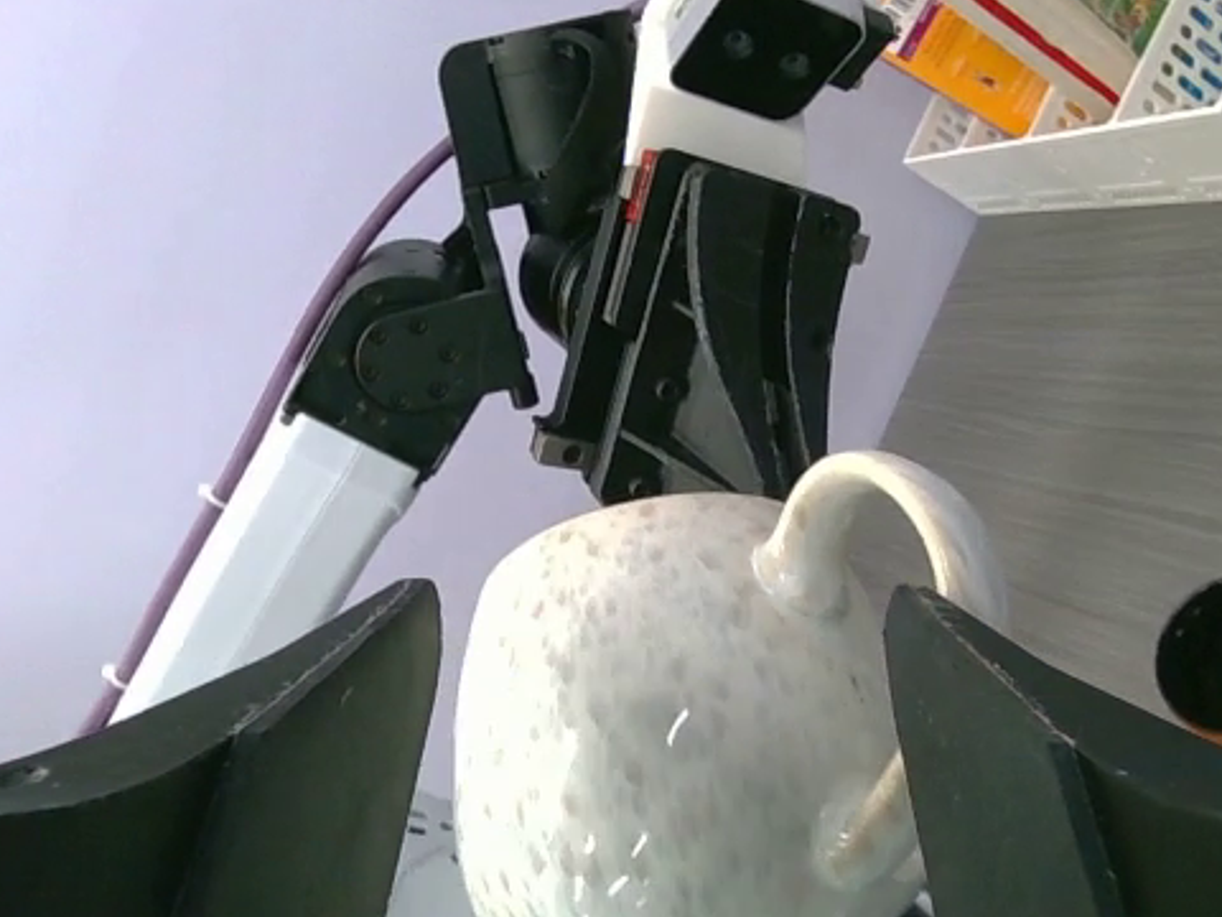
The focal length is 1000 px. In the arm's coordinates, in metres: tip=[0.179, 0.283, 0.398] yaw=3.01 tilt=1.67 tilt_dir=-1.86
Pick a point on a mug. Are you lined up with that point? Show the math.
Mug: pixel (686, 826)
Where the gripper would land, going straight down: (833, 687)
Error right in the picture ≈ -0.024 m
Error up in the picture ≈ -0.017 m
Picture right, in the arm's axes = (cos(yaw), sin(yaw)) = (cos(3.01), sin(3.01)) = (-0.991, 0.131)
Picture up, in the arm's axes = (-sin(yaw), cos(yaw)) = (-0.131, -0.991)
Move = error right × picture right + error up × picture up = -0.024 × (-0.991, 0.131) + (-0.017) × (-0.131, -0.991) = (0.026, 0.014) m
Goal = tip + move = (0.179, 0.283) + (0.026, 0.014) = (0.205, 0.297) m
Distance to move = √(0.026² + 0.014²) = 0.030 m
Lined up (within 0.02 m)? 0.030 ≥ 0.02, so no
